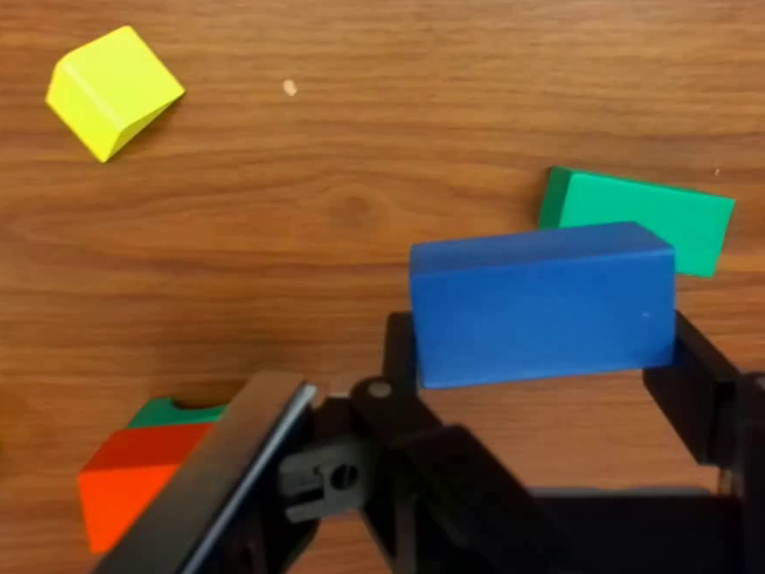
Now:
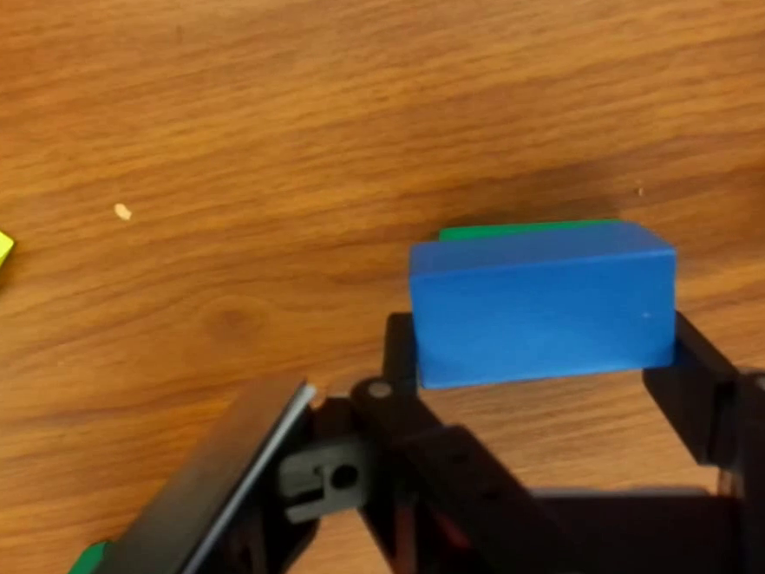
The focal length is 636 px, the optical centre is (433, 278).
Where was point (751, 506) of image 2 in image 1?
on the gripper
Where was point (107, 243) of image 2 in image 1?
[267, 112]
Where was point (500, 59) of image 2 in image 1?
[636, 36]
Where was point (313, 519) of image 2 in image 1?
on the gripper
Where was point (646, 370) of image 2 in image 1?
on the gripper
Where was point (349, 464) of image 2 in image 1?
on the gripper
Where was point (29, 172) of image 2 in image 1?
[218, 33]
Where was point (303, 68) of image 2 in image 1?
[479, 3]
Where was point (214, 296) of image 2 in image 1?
[345, 182]
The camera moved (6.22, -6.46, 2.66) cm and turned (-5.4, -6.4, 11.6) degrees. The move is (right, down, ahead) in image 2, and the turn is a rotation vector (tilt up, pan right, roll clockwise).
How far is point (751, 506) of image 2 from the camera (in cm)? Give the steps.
In image 1: it moves with the camera, so can't triangulate
Depth by eye ≈ 8.3 cm
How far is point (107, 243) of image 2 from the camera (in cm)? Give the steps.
In image 1: (267, 112)
Lens distortion: small
Without the rotation = (267, 112) rotated by (5.4, 6.4, -11.6) degrees = (301, 82)
Parallax in x = 301 - 107 = 194 px
Pixels from centre = 301 - 433 = -132 px
Depth = (focal length × move right - pixels from centre × move ahead) / parallax = (636 × 6.22 - (-132) × 2.66) / 194 = (3955.92 - (-351.12)) / 194 = 4307.04 / 194 = 22.2 cm
